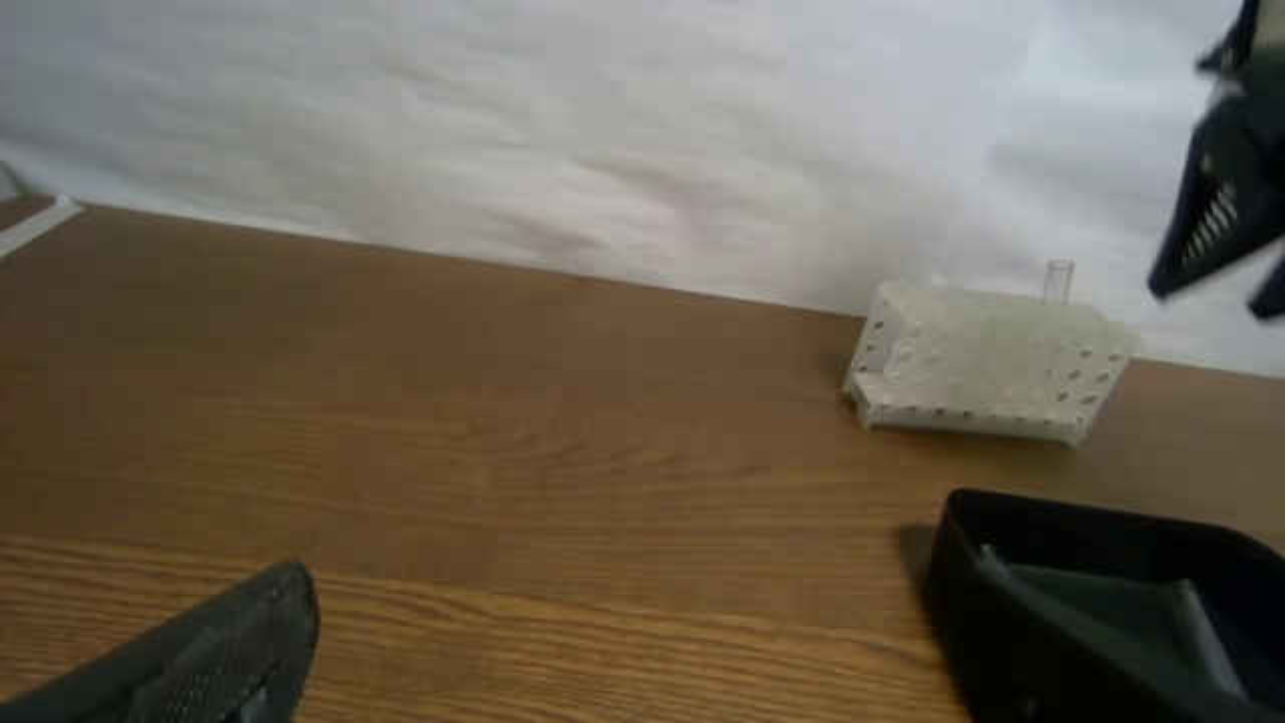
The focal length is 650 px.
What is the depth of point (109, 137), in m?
0.593
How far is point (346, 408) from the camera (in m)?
0.408
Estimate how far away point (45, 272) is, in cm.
50.3
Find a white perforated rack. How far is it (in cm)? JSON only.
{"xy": [974, 362], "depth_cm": 45.8}
